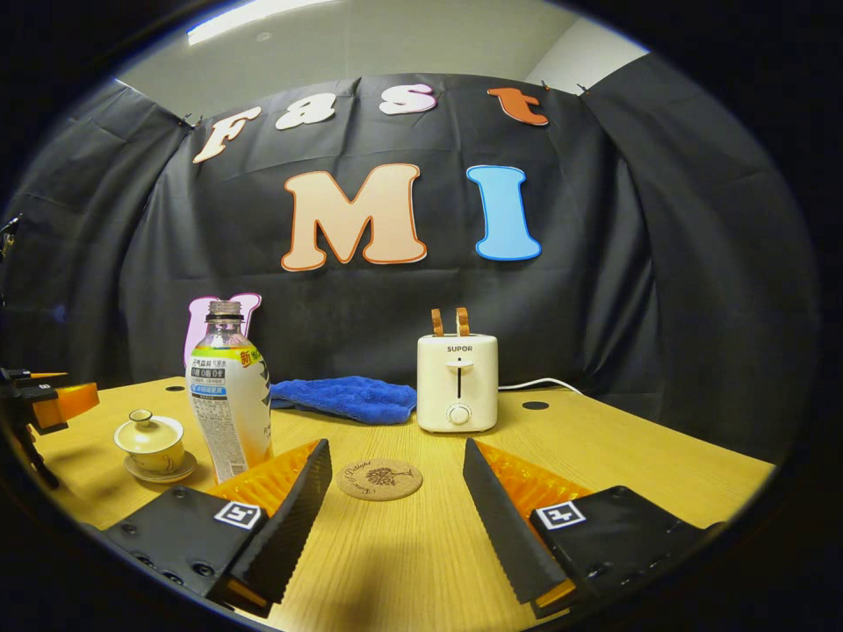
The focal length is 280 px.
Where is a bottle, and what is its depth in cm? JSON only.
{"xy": [229, 376], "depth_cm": 17.2}
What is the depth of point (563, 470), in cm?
27.8
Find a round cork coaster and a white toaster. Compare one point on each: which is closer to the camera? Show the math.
Round cork coaster: pixel (373, 479), depth ≈ 29.2 cm
White toaster: pixel (456, 409), depth ≈ 42.5 cm
Compare the depths: 29.2 < 42.5
Closer to the camera: round cork coaster
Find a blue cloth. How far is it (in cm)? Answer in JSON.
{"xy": [378, 402], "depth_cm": 53.5}
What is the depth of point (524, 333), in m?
0.693
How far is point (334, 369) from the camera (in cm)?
78.6
